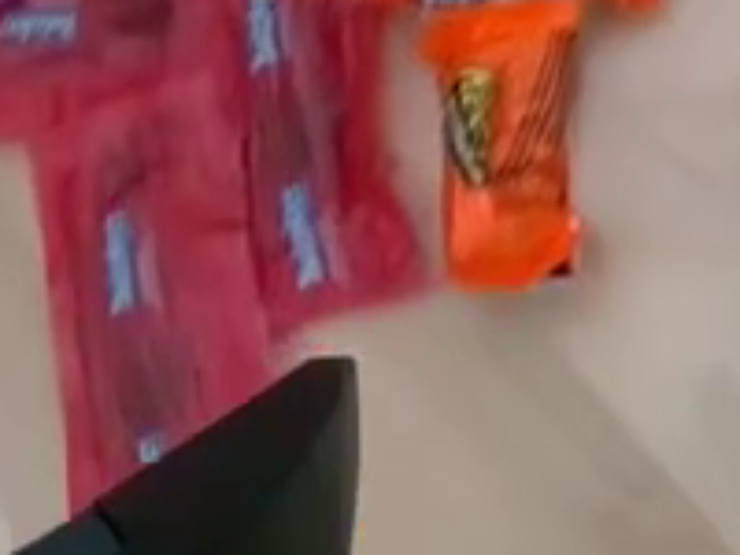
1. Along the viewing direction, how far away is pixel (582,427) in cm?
27.3 cm
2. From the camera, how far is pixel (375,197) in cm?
29.1 cm
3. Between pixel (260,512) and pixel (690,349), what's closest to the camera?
pixel (260,512)
